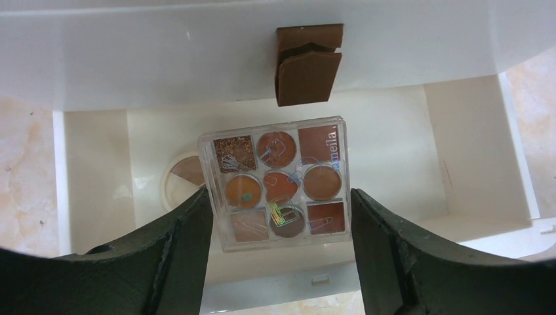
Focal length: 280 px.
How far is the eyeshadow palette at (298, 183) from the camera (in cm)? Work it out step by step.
Actual size ≈ 6.6 cm
Edges: (210, 194), (348, 177)
Size in pixels = √((348 − 210)² + (194 − 177)²) = 139 px
Distance from the camera = focal length × actual size ÷ size in pixels = 280 × 6.6 ÷ 139 = 13.3 cm
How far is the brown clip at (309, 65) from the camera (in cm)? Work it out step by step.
Actual size ≈ 2.1 cm
Edges: (276, 64), (337, 66)
Size in pixels = √((337 − 276)² + (66 − 64)²) = 61 px
Distance from the camera = focal length × actual size ÷ size in pixels = 280 × 2.1 ÷ 61 = 9.6 cm
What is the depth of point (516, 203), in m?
0.155
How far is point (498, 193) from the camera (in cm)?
16.6
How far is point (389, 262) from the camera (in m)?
0.085
